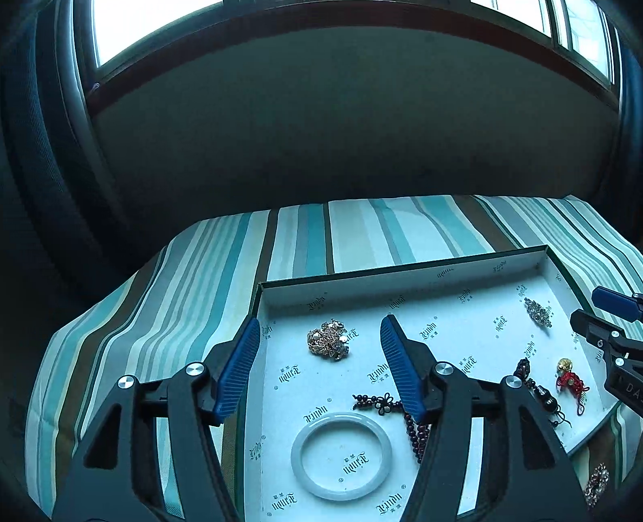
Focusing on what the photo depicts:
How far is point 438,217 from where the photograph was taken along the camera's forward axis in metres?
0.34

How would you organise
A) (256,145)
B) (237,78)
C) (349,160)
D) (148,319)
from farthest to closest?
(349,160), (256,145), (237,78), (148,319)

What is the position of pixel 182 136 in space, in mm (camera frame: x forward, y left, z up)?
(493, 347, 310)

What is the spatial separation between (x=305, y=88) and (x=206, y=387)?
0.57 metres

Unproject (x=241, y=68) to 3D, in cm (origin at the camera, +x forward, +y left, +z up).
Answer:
(40.2, 17.3, 41.9)

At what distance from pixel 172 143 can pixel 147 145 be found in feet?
0.27

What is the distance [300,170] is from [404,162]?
0.27m

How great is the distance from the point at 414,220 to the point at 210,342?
0.29m

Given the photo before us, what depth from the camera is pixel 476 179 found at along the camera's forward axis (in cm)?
60.3

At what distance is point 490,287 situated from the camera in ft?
0.72

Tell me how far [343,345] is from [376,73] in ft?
1.78

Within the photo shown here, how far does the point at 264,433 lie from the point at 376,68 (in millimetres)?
635

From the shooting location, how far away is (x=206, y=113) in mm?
464

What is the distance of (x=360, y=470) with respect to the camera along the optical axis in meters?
0.12

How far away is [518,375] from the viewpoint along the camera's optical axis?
0.459 feet

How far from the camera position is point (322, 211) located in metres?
0.38

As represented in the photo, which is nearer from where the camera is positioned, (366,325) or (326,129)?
(366,325)

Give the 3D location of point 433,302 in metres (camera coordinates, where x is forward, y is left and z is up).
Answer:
(0.221, -0.108, -0.040)

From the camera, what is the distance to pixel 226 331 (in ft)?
0.78

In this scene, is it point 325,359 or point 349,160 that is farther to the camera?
point 349,160

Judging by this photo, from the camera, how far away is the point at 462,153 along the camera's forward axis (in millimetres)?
551

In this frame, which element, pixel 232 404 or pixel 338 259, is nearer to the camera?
pixel 232 404

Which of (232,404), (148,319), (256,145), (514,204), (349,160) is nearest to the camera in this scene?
(232,404)
